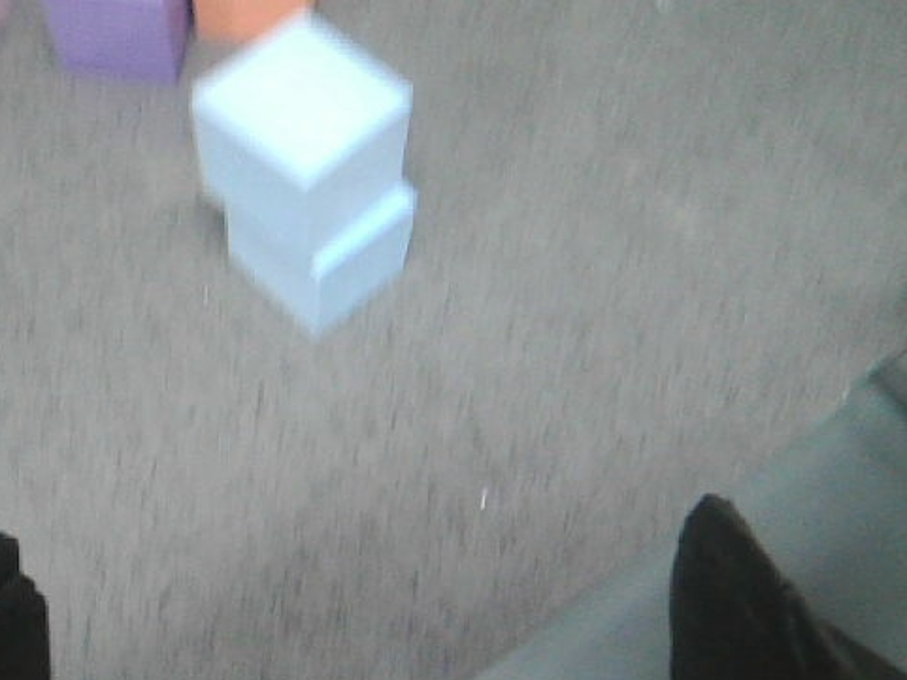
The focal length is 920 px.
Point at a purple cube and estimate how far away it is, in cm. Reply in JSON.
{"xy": [125, 36], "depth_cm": 46.1}
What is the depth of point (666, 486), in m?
0.417
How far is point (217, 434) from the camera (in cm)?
40.9
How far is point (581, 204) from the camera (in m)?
0.479
